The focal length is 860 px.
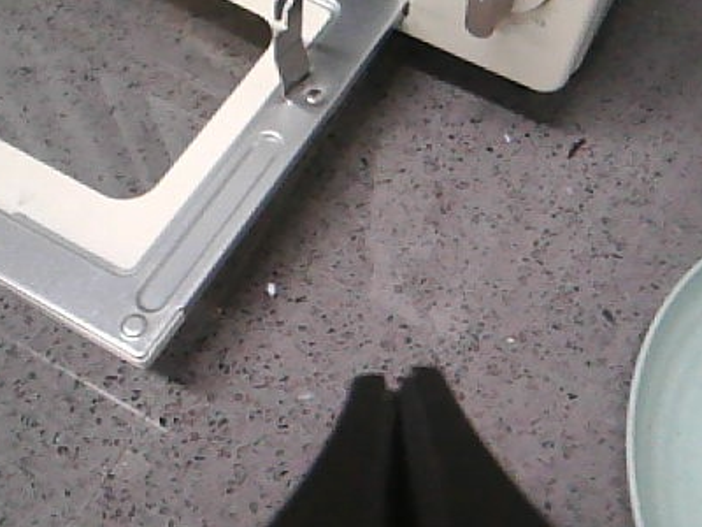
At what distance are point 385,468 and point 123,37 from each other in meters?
0.30

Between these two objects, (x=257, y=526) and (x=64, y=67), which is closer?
(x=257, y=526)

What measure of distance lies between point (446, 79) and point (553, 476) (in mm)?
164

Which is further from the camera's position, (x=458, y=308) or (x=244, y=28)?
(x=244, y=28)

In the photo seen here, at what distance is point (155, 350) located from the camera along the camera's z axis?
255mm

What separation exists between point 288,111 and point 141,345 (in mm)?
92

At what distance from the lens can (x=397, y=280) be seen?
0.30 m

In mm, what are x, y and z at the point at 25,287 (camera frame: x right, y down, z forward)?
(-95, 7, 262)

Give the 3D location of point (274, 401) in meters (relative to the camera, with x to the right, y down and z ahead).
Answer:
(-0.024, 0.044, 0.283)

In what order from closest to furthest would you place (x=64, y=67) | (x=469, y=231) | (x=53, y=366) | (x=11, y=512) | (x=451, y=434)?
(x=451, y=434) → (x=11, y=512) → (x=53, y=366) → (x=469, y=231) → (x=64, y=67)

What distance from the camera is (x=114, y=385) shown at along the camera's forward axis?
0.28 meters

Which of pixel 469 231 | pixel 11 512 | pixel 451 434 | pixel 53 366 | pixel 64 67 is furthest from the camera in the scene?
pixel 64 67

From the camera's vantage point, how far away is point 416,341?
0.966 ft

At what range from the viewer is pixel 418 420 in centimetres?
9.8

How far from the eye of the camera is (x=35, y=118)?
0.33m

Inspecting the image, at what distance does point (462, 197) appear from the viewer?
0.32m

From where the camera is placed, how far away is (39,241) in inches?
10.61

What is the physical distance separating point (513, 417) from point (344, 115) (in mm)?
135

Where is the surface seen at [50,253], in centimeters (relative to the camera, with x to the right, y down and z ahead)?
(-9.1, -0.3, 26.8)

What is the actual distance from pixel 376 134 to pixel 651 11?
0.14m

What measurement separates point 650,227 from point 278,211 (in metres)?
0.14

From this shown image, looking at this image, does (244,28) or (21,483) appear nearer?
(21,483)

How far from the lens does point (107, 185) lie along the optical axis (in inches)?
12.52
